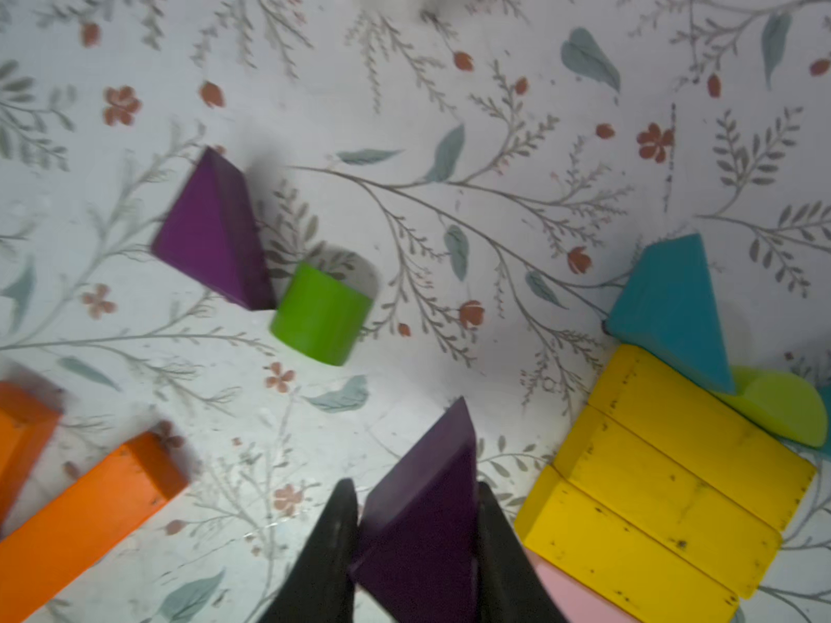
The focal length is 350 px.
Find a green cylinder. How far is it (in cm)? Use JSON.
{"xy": [320, 312], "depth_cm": 13.6}
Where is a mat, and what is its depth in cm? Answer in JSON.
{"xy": [458, 162], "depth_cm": 15.5}
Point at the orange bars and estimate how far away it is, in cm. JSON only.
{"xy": [66, 517], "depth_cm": 13.8}
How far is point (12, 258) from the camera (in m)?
0.150
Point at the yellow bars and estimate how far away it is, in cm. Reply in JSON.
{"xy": [676, 468], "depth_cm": 14.3}
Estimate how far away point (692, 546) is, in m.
0.143
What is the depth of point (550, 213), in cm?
15.7
